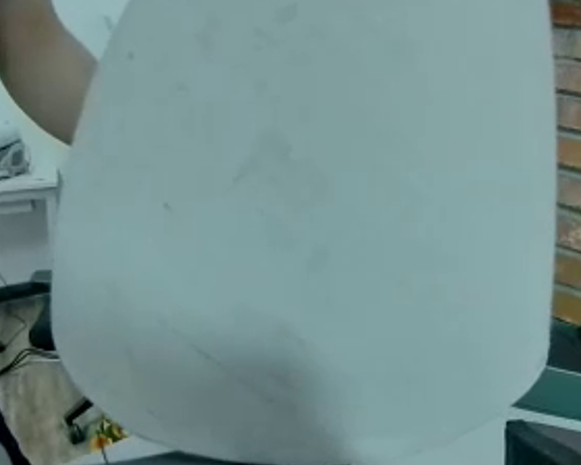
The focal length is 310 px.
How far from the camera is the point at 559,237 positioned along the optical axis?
0.358 meters

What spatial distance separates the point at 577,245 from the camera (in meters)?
0.334

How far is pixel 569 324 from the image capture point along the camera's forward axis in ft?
1.099

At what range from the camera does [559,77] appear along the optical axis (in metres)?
0.346

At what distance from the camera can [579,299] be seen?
0.330 metres

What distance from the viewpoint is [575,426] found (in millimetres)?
223
